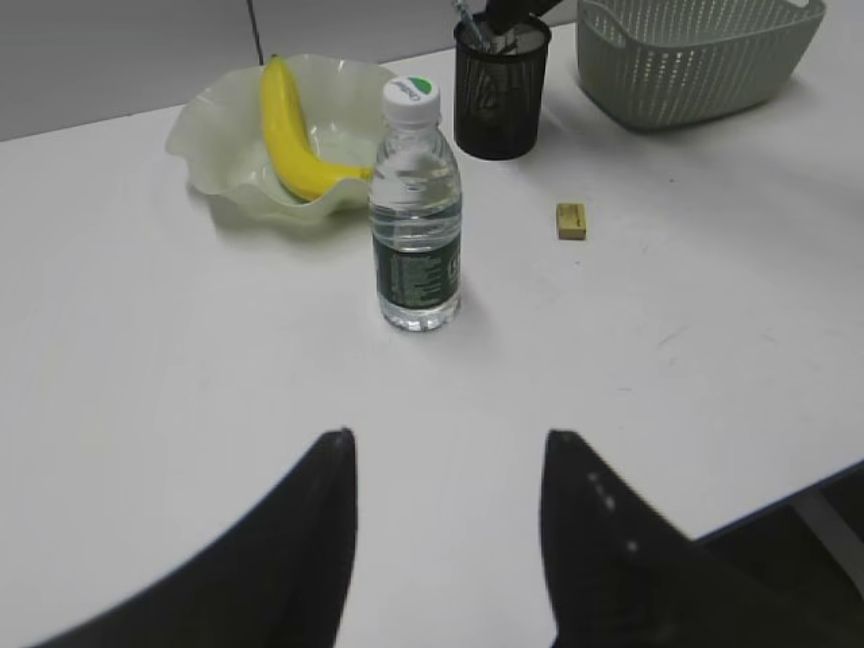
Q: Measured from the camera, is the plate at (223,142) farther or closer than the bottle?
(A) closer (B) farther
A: B
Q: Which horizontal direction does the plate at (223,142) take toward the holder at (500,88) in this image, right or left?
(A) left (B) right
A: B
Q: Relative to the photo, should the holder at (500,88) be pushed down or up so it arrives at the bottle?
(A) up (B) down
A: B
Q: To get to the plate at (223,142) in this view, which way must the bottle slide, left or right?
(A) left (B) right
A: A
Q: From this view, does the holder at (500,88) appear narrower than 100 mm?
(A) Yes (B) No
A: A
